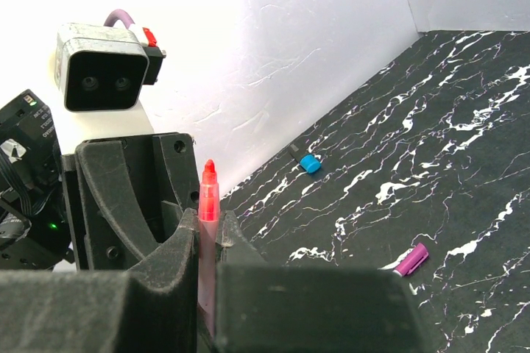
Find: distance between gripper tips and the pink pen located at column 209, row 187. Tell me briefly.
Approximately 0.021 m.
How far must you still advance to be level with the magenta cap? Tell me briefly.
Roughly 0.074 m.
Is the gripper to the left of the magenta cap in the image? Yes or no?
Yes
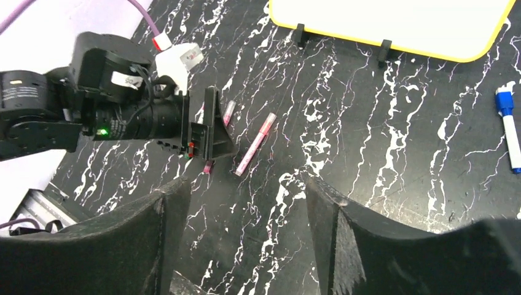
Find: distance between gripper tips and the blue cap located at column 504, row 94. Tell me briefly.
Approximately 0.371 m.
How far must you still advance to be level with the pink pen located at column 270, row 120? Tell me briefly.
Roughly 0.249 m.
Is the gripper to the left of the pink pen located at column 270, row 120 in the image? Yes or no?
Yes
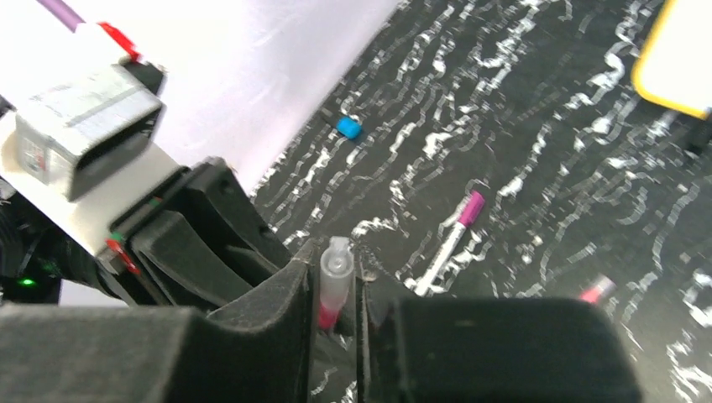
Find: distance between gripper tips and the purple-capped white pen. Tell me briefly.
Approximately 0.293 m.
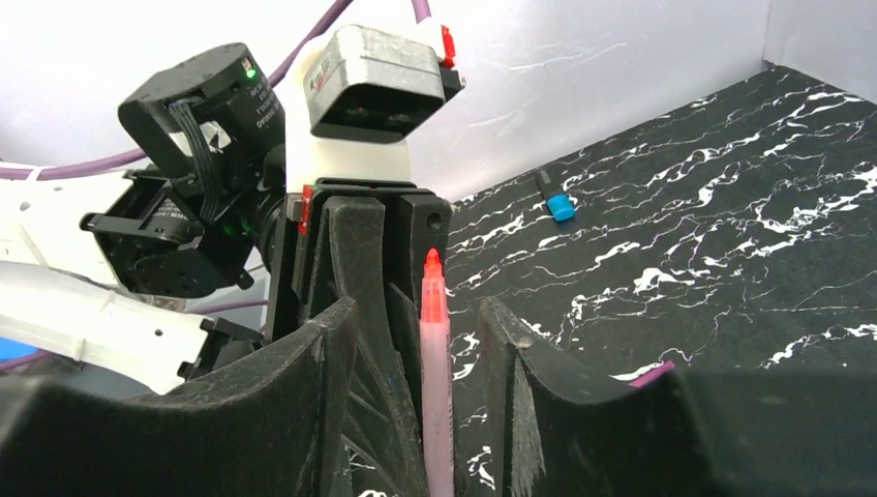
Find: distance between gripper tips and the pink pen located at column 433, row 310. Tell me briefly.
Approximately 0.012 m.
